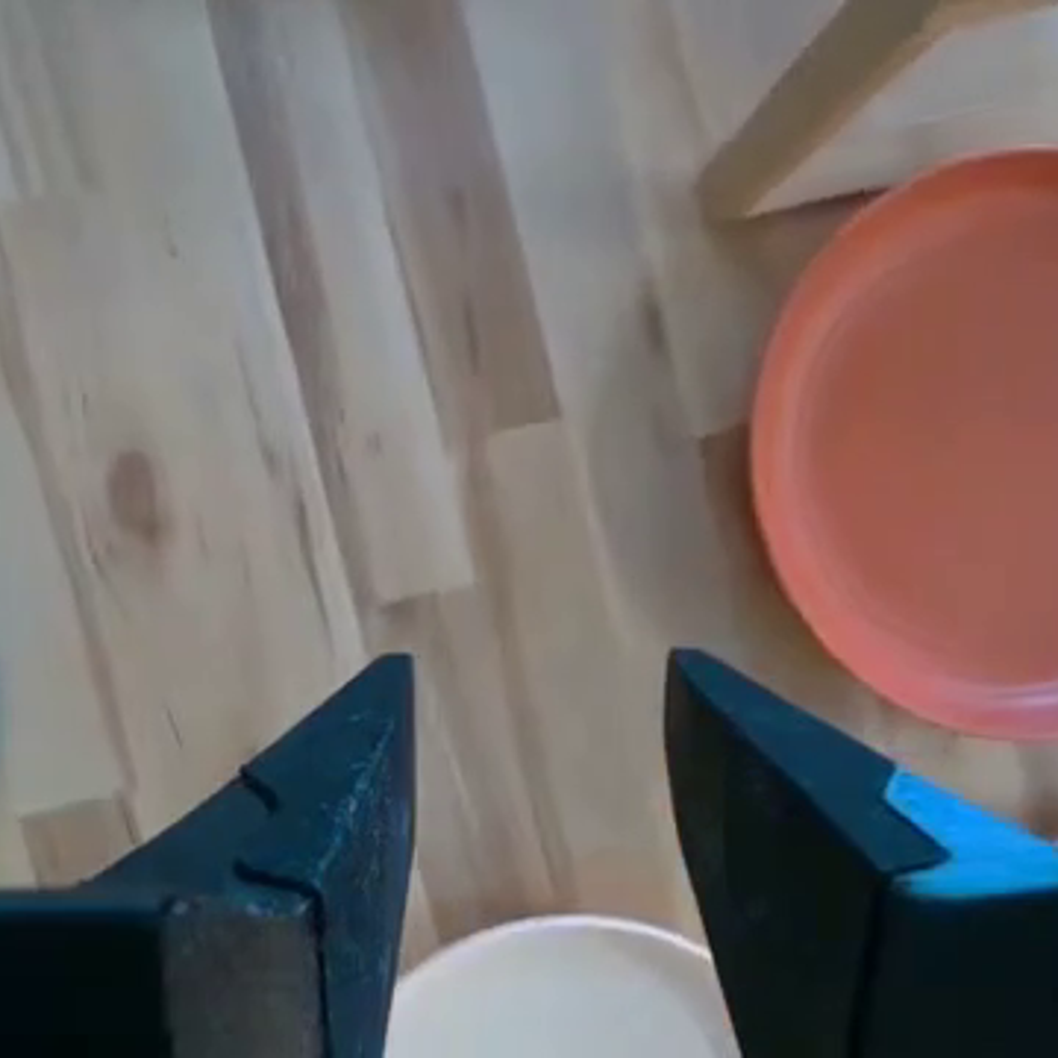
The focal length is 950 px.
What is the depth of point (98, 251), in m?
0.332
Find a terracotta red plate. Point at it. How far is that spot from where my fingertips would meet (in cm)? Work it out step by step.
Where the fingertips would meet: at (551, 691), depth ~ 10.9 cm
Terracotta red plate: at (1038, 401), depth ~ 34.2 cm
Ahead = object depth - fingertip depth = 34.2 - 10.9 = 23.3 cm
Right of the fingertips ~ 19.9 cm
Down from the fingertips ~ -6.5 cm
Straight-line distance = sqrt(ahead**2 + right**2 + down**2) = sqrt(23.3**2 + 19.9**2 + (-6.5)**2) = 31.3 cm
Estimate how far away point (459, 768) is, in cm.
34.2
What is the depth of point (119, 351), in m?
0.334
